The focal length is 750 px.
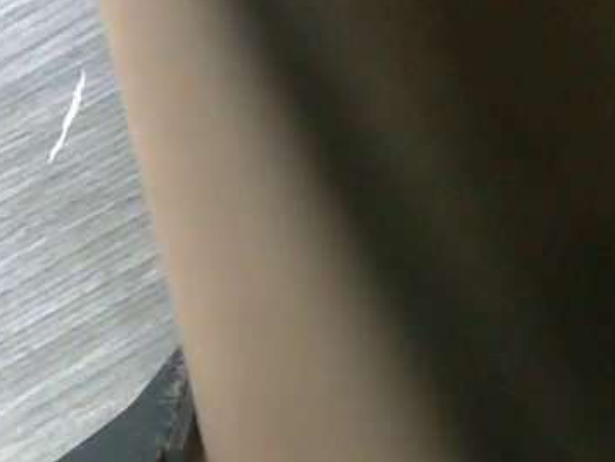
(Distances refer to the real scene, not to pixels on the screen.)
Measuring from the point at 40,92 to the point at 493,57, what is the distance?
0.120 m

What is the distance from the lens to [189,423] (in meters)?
0.103

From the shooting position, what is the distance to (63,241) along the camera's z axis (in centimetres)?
19.9

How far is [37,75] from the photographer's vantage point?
200mm

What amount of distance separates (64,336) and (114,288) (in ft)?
0.063

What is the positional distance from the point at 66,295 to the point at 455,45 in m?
0.123

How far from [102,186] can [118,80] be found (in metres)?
0.029

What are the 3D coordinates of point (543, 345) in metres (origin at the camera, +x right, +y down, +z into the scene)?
(0.058, 0.028, 0.188)

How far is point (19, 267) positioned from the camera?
19.8cm

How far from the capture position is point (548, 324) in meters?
0.189

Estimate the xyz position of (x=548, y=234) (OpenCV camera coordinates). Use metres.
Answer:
(0.060, 0.001, 0.193)

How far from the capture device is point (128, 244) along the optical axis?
20.1 centimetres

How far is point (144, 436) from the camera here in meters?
0.094

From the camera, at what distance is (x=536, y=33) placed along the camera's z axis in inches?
7.95

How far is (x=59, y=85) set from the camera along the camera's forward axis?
0.657 ft

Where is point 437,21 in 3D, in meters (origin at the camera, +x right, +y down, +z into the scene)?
(0.033, -0.054, 0.201)
